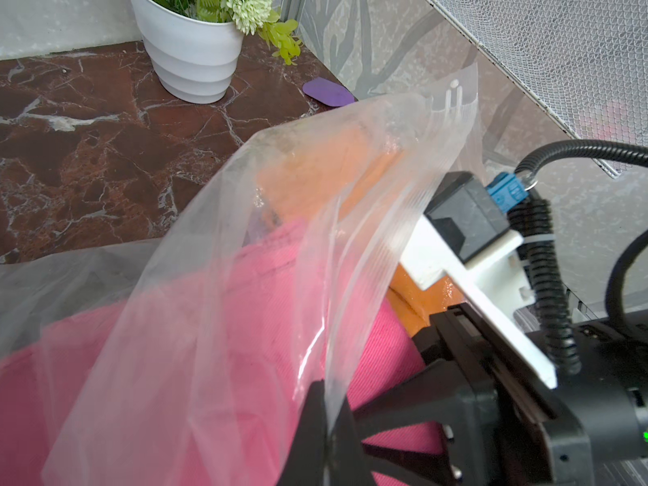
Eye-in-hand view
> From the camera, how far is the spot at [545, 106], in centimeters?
Approximately 34.1 centimeters
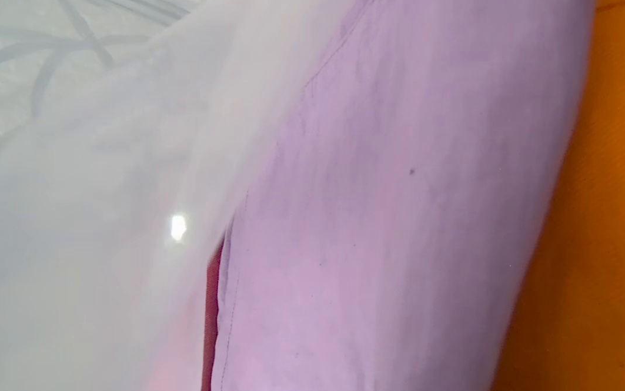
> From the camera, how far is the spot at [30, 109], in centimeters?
Approximately 76.0 centimeters
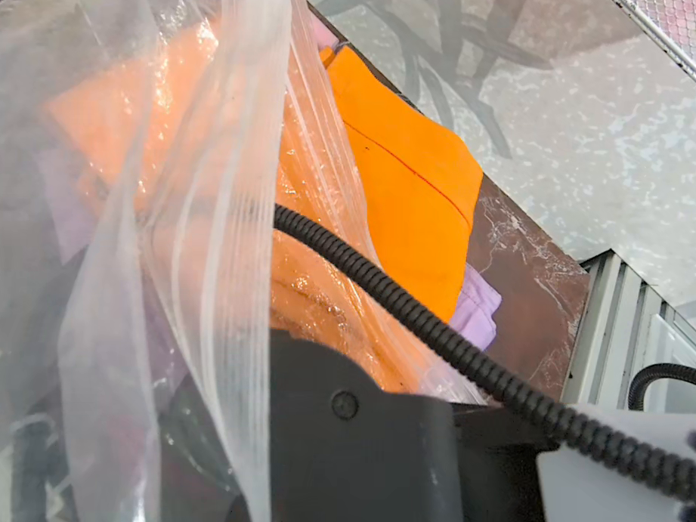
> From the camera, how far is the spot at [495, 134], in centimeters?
Approximately 59.3 centimeters
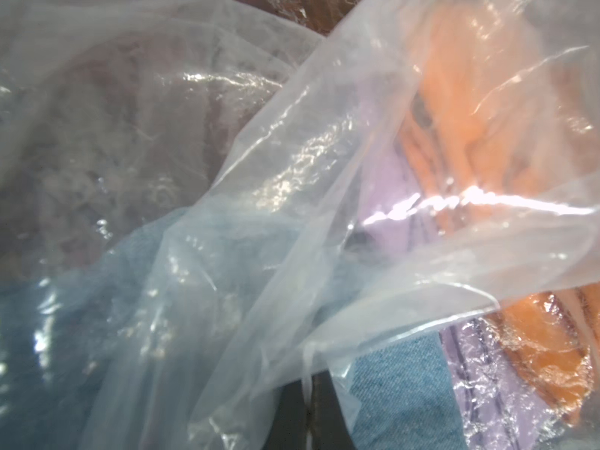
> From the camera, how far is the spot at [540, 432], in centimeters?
Approximately 15.9 centimeters
